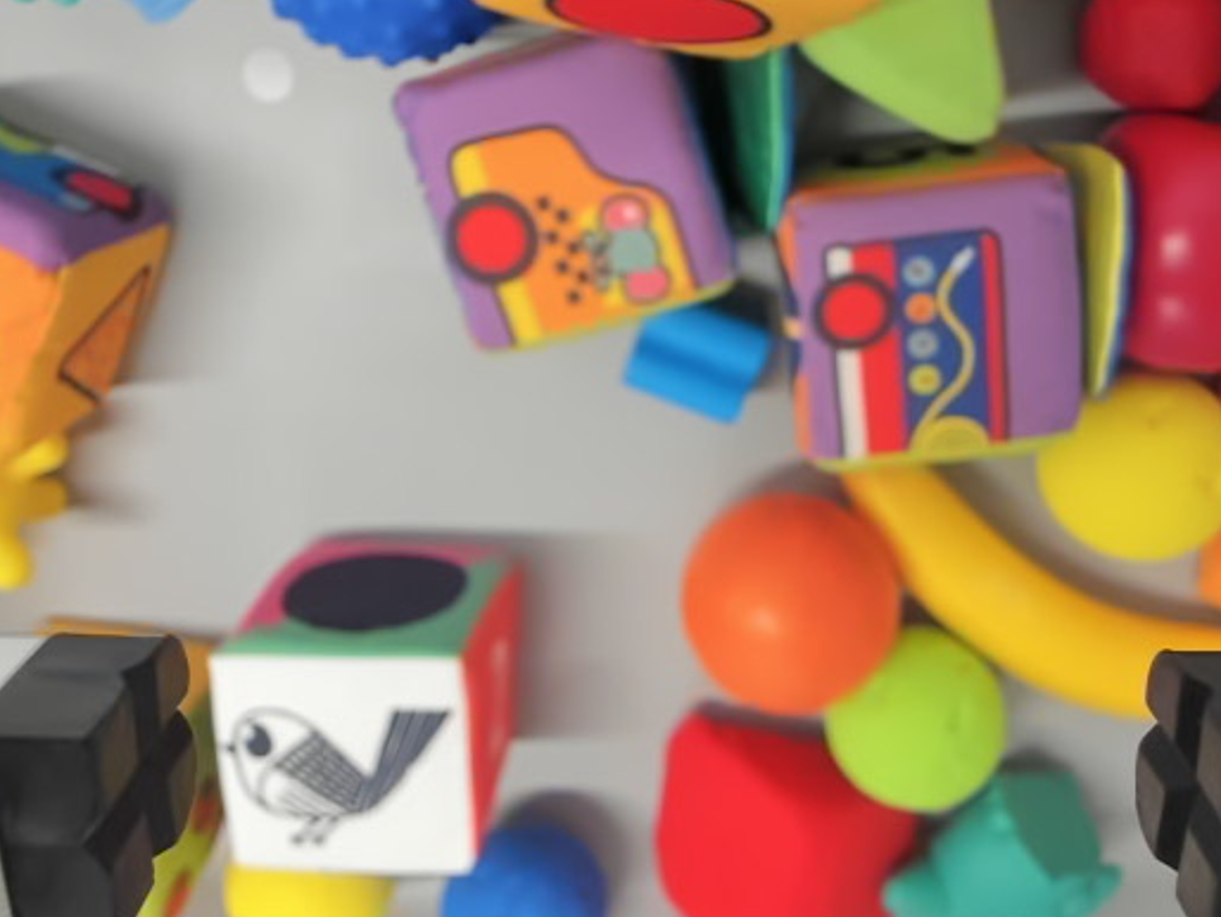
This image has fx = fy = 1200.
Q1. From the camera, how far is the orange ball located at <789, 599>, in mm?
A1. 374 mm

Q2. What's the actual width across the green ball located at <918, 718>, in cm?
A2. 6.0 cm

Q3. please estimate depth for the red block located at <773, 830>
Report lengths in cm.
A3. 41.8 cm

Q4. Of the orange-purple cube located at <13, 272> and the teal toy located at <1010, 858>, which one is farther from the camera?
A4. the teal toy

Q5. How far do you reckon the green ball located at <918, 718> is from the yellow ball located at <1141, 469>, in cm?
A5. 10.9 cm

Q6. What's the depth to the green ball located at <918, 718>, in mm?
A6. 397 mm

